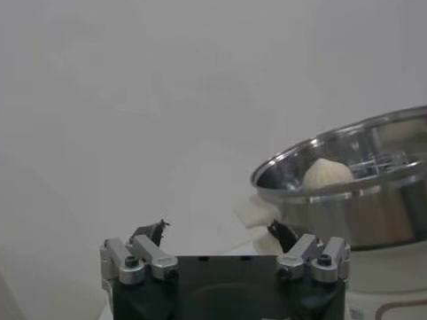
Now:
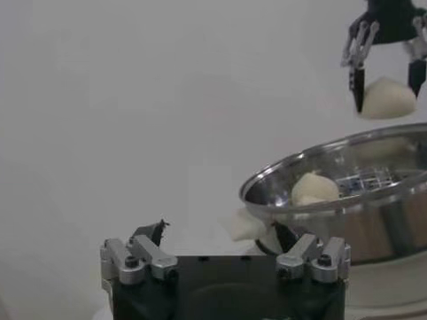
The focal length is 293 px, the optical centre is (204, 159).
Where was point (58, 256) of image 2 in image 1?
[66, 250]
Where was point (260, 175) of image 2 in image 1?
[271, 162]
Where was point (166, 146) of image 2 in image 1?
[172, 137]
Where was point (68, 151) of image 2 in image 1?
[74, 143]
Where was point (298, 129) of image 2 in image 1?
[307, 117]
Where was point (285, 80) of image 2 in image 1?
[294, 66]
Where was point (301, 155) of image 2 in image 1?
[314, 140]
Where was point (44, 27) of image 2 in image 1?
[48, 18]
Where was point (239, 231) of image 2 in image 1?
[252, 217]
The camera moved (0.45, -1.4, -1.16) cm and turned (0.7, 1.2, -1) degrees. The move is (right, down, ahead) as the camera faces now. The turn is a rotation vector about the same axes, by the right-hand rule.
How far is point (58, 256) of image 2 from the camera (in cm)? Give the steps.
Same point in image 1: (66, 250)
Lens distortion: small
Without the rotation = (66, 250) rotated by (-0.7, -1.2, 1) degrees = (56, 252)
Parallax in y = 252 − 256 = -4 px, too small to triangulate
Depth by eye ≈ 69.6 cm
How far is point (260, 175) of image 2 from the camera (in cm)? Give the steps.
Same point in image 1: (271, 162)
Lens distortion: small
Without the rotation = (271, 162) rotated by (-0.7, -1.2, 1) degrees = (264, 167)
Parallax in y = 167 − 175 = -8 px, too small to triangulate
Depth by eye ≈ 48.8 cm
